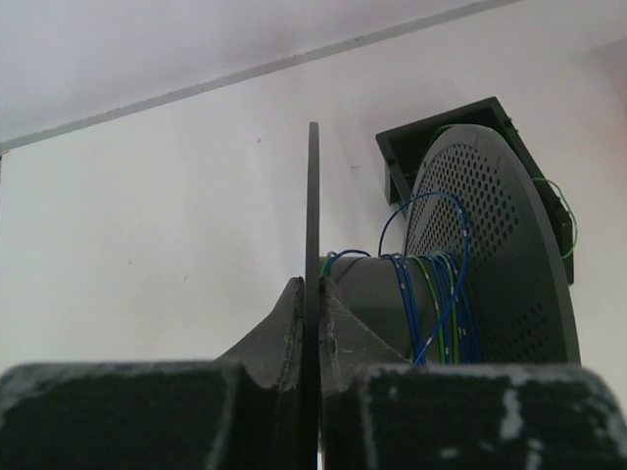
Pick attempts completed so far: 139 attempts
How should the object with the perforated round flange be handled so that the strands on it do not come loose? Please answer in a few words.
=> Grip it firmly and avoid snagging strands.
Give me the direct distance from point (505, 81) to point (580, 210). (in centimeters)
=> 18.0
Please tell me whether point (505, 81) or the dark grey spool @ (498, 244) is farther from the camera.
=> point (505, 81)
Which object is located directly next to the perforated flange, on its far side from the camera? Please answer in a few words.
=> A black, open bin-like object.
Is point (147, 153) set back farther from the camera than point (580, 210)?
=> Yep
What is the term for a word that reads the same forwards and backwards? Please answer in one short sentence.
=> Such a word is called a palindrome.
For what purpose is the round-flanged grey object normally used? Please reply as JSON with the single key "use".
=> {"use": "holding wound wire or cord"}
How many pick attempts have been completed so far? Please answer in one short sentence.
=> A total of 139 attempts have been completed.
